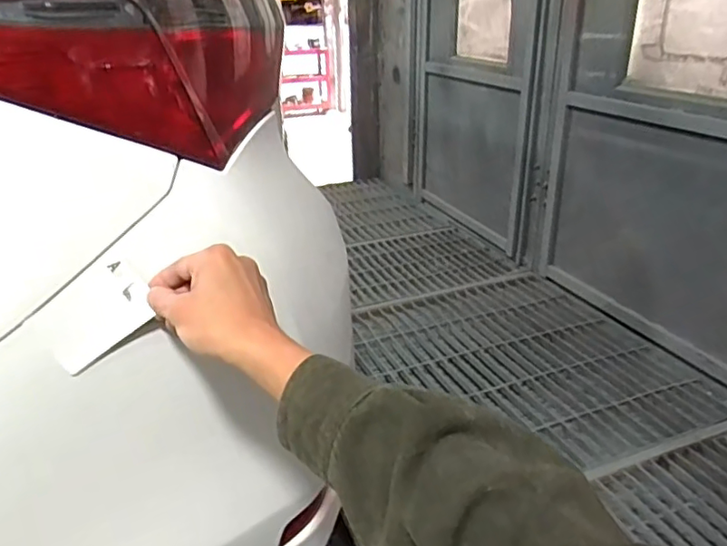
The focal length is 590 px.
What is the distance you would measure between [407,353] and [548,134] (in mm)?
870

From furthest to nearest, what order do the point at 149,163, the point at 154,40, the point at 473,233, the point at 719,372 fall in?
the point at 473,233 > the point at 719,372 > the point at 149,163 > the point at 154,40

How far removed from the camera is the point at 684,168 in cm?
149.5

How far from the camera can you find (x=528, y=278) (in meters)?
2.145

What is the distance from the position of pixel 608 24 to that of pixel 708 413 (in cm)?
107.0

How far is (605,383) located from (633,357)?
14.4 cm

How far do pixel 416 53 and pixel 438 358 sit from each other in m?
1.490

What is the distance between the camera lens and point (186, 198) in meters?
0.496

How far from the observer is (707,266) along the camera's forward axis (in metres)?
1.509

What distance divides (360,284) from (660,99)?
3.694 ft

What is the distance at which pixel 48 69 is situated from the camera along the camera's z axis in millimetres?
422

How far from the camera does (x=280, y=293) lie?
58.1cm

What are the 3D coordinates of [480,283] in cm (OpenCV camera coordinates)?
(42.6, 3.8, 214.5)

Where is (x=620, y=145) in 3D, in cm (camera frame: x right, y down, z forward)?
(73.8, -36.6, 169.6)

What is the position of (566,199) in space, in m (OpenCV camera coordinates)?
(0.677, -0.247, 1.972)

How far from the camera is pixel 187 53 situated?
56.3 centimetres

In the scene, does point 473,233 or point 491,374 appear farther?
point 473,233

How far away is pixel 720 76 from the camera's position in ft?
4.616

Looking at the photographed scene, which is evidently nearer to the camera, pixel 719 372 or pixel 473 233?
pixel 719 372

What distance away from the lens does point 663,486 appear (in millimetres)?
1255

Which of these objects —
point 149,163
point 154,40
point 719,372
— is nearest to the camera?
point 154,40

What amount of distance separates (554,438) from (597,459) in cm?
10.5

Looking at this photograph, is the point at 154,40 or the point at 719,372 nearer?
the point at 154,40
